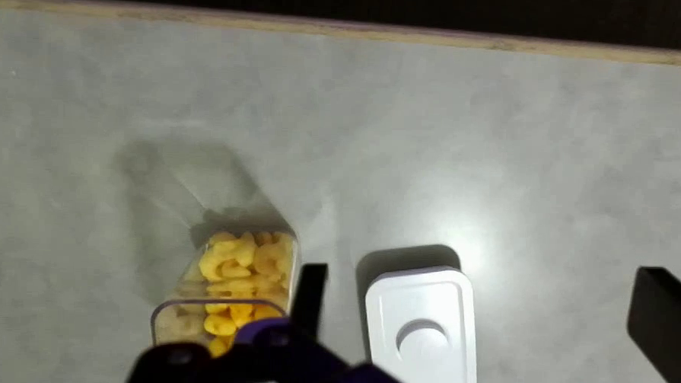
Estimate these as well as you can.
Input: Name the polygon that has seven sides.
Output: A heptagon
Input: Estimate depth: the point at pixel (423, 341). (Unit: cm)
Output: 54.9
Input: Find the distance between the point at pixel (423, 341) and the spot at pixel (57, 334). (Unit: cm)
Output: 37.4
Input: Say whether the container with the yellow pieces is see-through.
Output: Yes, the container is see-through.
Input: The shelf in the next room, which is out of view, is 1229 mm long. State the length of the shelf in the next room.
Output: 1229 mm
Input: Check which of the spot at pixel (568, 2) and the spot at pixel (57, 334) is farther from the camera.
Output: spot at pixel (568, 2)
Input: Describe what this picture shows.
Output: A grey surface seen from above holds a clear container of yellow, pasta-like pieces and a white rounded rectangular lid, with dark gripper parts at the edges of the view.
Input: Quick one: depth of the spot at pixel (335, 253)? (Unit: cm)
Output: 55.4
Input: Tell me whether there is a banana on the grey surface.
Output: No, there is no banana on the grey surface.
